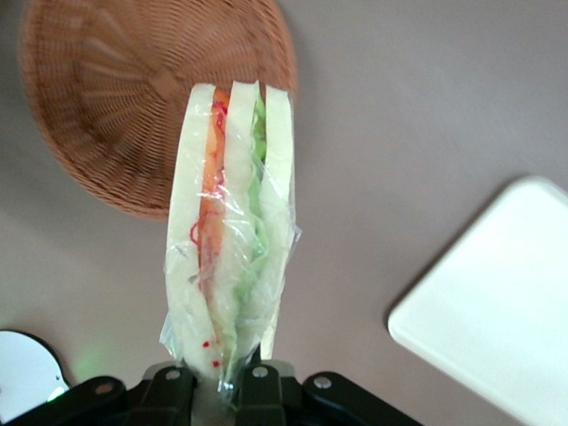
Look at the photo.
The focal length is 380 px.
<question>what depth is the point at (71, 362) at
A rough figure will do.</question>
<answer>609mm.</answer>
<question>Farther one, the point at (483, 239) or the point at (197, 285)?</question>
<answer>The point at (483, 239).</answer>
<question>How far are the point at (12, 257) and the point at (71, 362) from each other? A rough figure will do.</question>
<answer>194mm.</answer>
